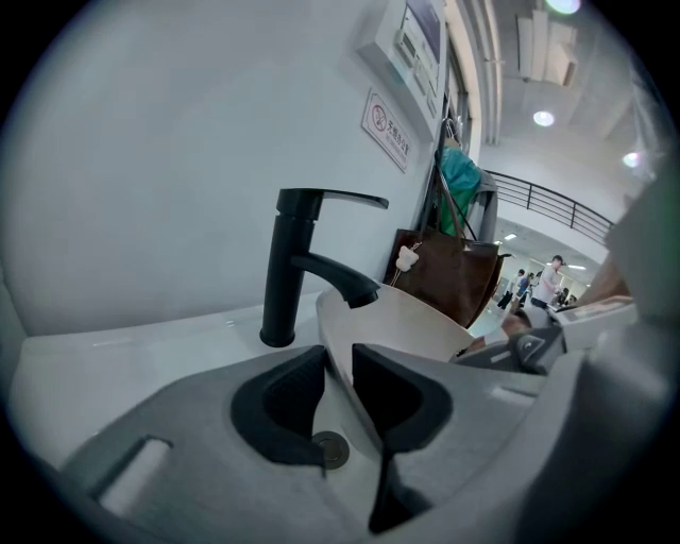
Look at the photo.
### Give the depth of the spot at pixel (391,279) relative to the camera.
54.7 cm.

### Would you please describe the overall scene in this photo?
This is a wide, fisheye view from a gripper with dark pads, reaching over a white sink area beside a plain pale wall. A brown bag and some hanging items are on the right, with a sign on the wall nearby. Further back there is a bright indoor space with people, ceiling lights and a railing on an upper level.

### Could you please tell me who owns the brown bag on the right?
I'm sorry, but the photo doesn't show who owns the bag, so I can't tell.

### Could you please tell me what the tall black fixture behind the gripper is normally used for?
It is a faucet, which is normally used to turn on and direct a flow of water.

